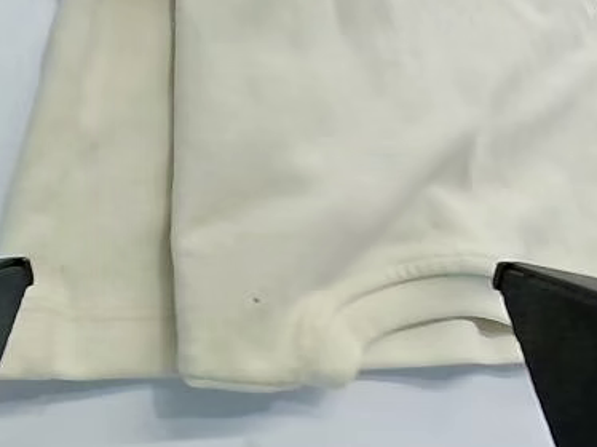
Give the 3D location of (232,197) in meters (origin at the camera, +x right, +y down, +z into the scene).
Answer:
(-0.021, -0.008, 0.153)

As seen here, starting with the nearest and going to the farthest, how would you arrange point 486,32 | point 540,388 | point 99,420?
point 540,388 → point 99,420 → point 486,32

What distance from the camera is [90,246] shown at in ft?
0.45

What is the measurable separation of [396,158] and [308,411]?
97 mm

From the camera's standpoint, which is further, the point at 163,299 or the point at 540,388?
the point at 163,299

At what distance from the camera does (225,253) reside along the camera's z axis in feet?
0.48

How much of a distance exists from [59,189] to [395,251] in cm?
11.7

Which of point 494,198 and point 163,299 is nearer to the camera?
point 163,299

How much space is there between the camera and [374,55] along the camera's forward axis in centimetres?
19.9

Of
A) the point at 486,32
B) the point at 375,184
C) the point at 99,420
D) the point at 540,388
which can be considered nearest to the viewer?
the point at 540,388

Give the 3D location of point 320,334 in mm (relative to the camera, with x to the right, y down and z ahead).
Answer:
(7, 36, 157)

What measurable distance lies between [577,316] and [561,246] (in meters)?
0.18

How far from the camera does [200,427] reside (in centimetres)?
13.8

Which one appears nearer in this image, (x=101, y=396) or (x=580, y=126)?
(x=101, y=396)

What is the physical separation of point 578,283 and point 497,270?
0.02 m

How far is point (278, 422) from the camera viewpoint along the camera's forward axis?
149 millimetres

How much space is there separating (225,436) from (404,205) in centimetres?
10.5

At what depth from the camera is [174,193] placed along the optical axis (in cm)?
14.9

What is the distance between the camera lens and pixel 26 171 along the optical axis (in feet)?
0.43

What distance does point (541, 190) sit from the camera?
23.8 centimetres

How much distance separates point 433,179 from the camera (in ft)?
0.65

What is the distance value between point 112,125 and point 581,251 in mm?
222

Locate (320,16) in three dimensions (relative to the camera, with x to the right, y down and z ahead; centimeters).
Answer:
(0.8, -7.9, 19.0)
